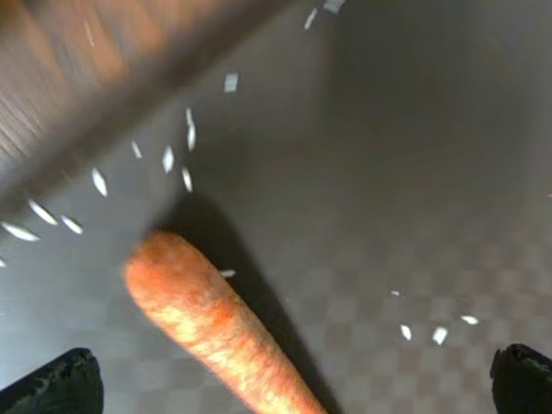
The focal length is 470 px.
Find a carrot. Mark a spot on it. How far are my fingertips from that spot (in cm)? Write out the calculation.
Where the fingertips would meet: at (289, 373), depth ≈ 9.5 cm
Carrot: at (186, 299), depth ≈ 15.1 cm
Forward = object depth − fingertip depth = 15.1 − 9.5 = 5.6 cm
Right of the fingertips ≈ -3.4 cm
Down from the fingertips ≈ -0.4 cm
Distance = √(forward² + right² + down²) = √(5.6² + (-3.4)² + (-0.4)²) = 6.6 cm
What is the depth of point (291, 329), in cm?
19.3
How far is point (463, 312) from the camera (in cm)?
22.1
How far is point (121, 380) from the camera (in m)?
0.174
